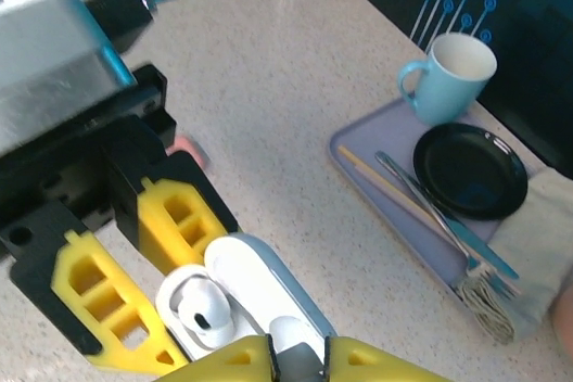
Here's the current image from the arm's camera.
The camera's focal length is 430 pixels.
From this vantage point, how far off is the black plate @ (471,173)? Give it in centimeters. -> The estimated depth of the black plate @ (471,173) from the camera is 54.6 centimeters.
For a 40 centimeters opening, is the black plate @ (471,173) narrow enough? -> yes
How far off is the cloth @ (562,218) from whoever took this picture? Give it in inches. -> The cloth @ (562,218) has a depth from the camera of 19.9 inches.
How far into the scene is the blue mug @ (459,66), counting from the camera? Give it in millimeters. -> The z-distance from the camera to the blue mug @ (459,66) is 553 millimeters.
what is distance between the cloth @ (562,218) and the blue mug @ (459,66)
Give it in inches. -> The 3D distance between the cloth @ (562,218) and the blue mug @ (459,66) comes to 9.0 inches.
